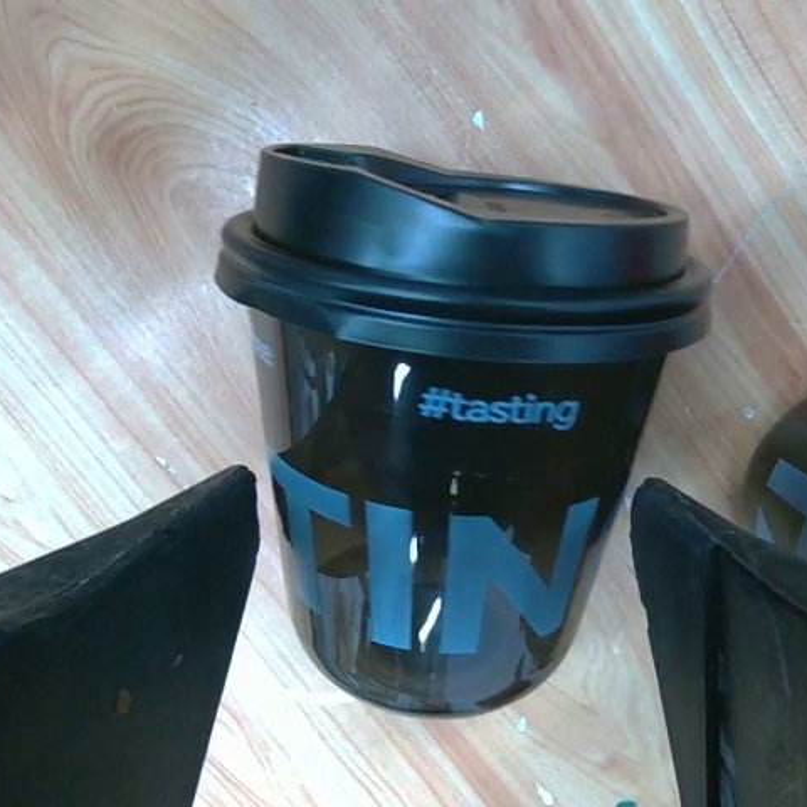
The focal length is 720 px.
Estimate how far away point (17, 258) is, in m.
0.18
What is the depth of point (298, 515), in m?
0.13
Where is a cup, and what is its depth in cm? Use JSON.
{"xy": [476, 303], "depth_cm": 10.0}
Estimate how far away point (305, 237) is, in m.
0.11
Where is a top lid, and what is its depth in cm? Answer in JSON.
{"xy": [407, 256], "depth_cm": 10.1}
